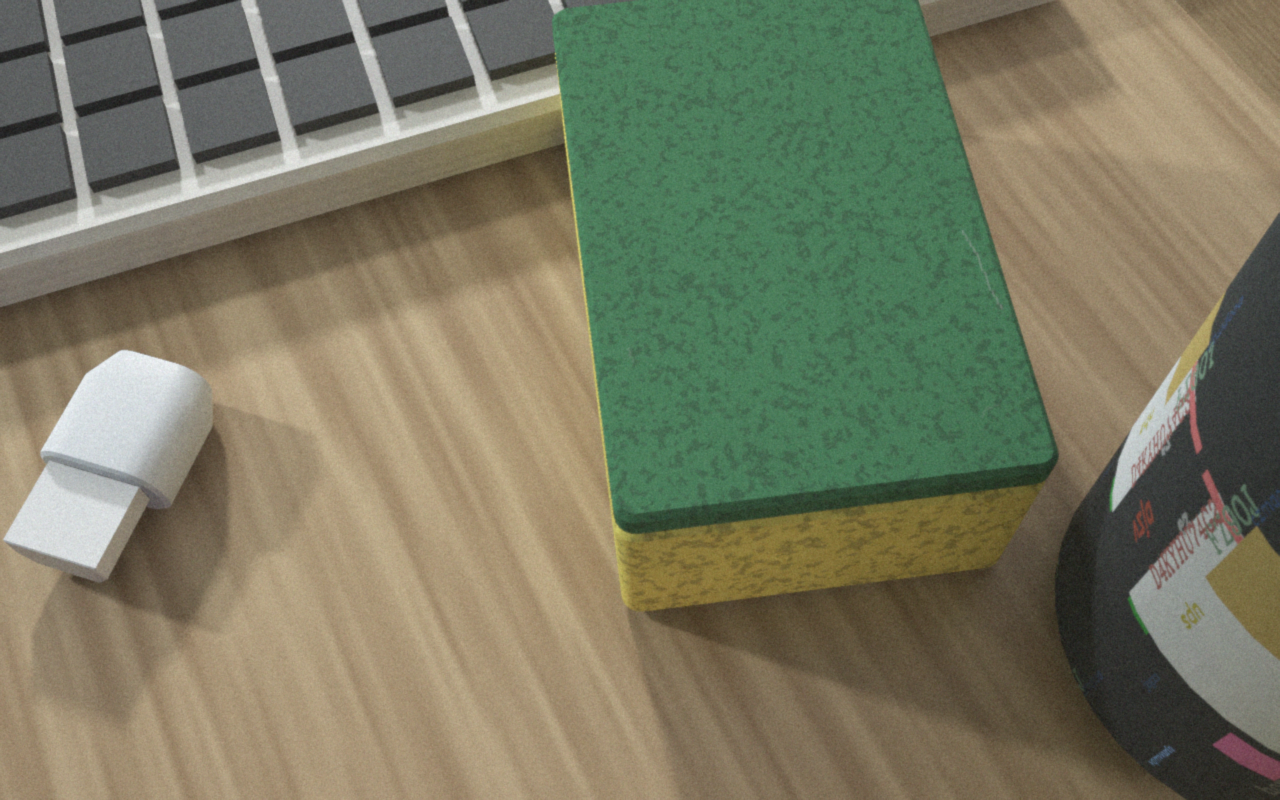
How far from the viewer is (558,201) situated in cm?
25.3

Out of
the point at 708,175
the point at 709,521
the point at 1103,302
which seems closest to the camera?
the point at 709,521

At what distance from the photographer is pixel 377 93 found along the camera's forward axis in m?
0.249

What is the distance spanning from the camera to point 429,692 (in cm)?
20.7

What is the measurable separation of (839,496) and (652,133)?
6.9 cm

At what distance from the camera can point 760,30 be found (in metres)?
0.220

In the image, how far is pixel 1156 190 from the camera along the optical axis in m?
0.251

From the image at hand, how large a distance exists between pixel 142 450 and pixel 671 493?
9.3 cm

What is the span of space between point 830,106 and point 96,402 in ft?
0.431

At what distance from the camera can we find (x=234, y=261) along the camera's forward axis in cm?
24.8

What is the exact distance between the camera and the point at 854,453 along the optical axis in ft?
0.597

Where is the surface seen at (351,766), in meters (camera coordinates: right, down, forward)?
(-0.045, 0.057, 0.202)

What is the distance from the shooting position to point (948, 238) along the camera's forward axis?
199 mm

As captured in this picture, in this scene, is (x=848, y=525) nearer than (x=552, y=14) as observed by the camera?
Yes

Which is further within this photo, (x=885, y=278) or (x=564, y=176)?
(x=564, y=176)

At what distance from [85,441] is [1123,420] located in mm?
176

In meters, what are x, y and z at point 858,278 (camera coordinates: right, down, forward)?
(0.033, -0.018, 0.196)
